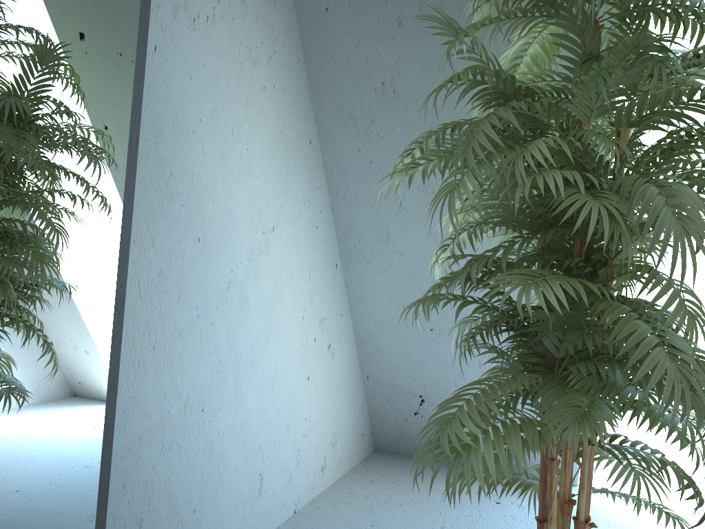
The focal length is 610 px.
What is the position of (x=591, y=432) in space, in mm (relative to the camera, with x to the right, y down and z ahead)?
(436, 306, 1113)

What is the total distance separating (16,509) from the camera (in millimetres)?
1258

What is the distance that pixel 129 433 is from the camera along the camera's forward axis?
1.55 m

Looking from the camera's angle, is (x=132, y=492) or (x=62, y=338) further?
(x=132, y=492)

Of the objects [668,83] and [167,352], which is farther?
[167,352]

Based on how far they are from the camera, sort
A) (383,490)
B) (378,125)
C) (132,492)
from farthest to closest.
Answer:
(383,490)
(378,125)
(132,492)

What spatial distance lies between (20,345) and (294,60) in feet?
4.77

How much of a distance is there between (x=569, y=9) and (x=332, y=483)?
2.32 meters

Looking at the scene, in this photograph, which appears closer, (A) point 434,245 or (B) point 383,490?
(A) point 434,245

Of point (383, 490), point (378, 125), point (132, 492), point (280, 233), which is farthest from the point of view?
point (383, 490)

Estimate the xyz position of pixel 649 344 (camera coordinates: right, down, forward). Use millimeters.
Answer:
(514, 139, 1056)

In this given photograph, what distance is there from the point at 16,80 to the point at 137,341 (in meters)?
0.67

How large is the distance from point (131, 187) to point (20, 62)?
15.3 inches

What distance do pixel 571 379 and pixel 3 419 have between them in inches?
47.5

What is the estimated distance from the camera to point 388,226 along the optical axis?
2.66 meters

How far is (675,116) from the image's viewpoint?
137 centimetres

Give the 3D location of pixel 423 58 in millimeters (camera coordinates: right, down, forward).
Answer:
(254, -740, 2197)

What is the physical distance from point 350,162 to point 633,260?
136 cm

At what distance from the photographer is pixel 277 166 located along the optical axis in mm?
2195

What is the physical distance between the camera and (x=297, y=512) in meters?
2.57

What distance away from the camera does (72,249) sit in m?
1.35

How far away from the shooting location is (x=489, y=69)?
163 cm

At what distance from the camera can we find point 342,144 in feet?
8.20
